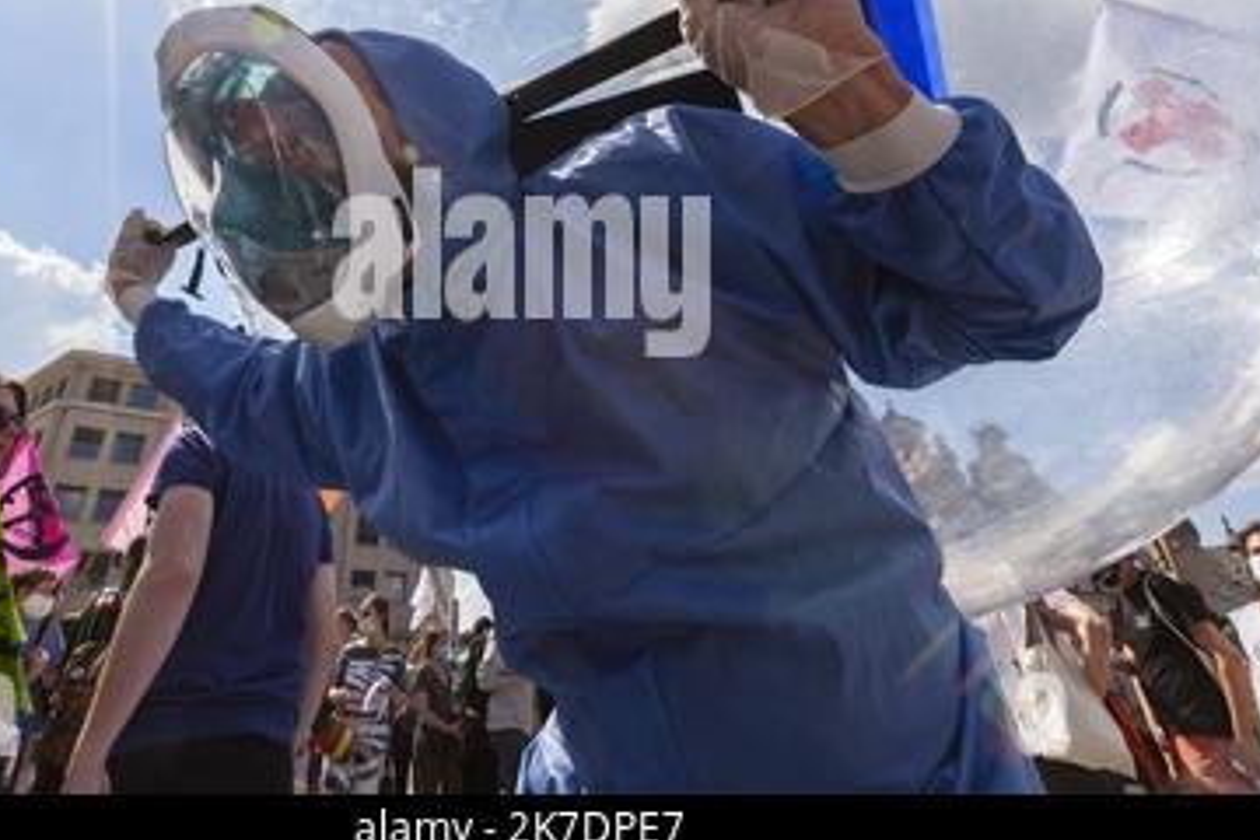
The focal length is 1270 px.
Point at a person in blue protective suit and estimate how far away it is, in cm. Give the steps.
Location: (635, 460)
Opposite edges: (166, 40), (1034, 775)
Size in the image = √((1034 − 166)² + (775 − 40)²) = 1137 px
True size ≈ 87.0 cm
Depth = focal length × true size / size in the image = 1270 × 87.0 / 1137 = 97.2 cm
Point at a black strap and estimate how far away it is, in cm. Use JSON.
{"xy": [624, 57], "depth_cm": 110.1}
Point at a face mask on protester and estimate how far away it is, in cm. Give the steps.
Location: (281, 169)
Opposite edges: (204, 12), (362, 334)
Size in the image = √((362 − 204)² + (334 − 12)²) = 359 px
True size ≈ 30.9 cm
Depth = focal length × true size / size in the image = 1270 × 30.9 / 359 = 109.3 cm
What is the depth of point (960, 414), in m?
1.10
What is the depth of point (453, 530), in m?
1.03
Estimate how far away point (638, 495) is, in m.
0.95
